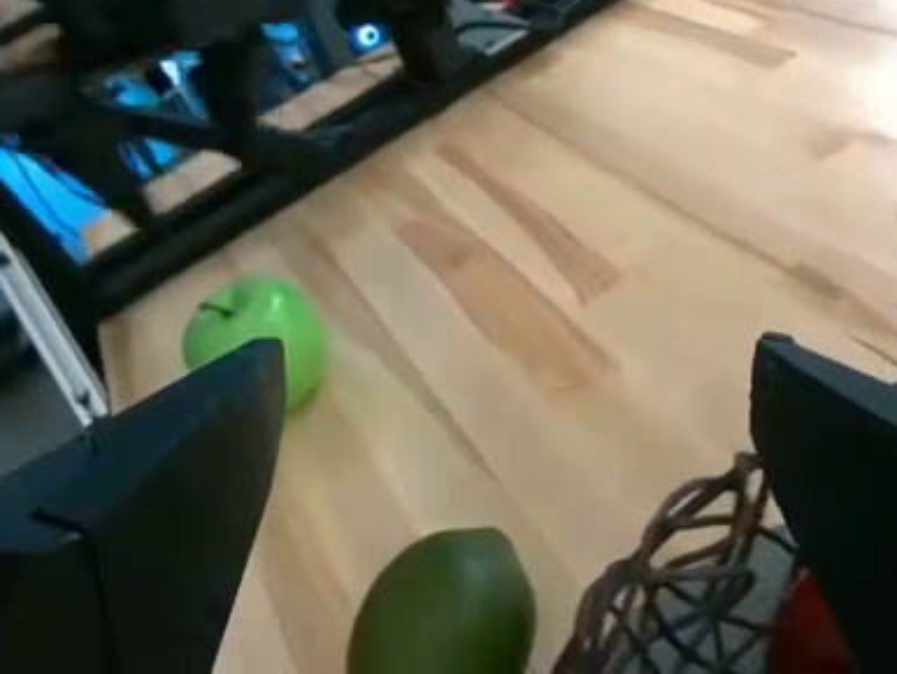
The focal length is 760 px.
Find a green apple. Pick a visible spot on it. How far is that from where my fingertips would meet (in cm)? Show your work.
Where the fingertips would meet: at (537, 386), depth ≈ 10.9 cm
Green apple: at (261, 310), depth ≈ 44.3 cm
Ahead = object depth - fingertip depth = 44.3 - 10.9 = 33.4 cm
Right of the fingertips ≈ -12.8 cm
Down from the fingertips ≈ 1.2 cm
Total distance = √(ahead² + right² + down²) = √(33.4² + (-12.8)² + 1.2²) = 35.8 cm
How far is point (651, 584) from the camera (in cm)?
21.5
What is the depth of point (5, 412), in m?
0.59
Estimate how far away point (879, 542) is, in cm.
8.1
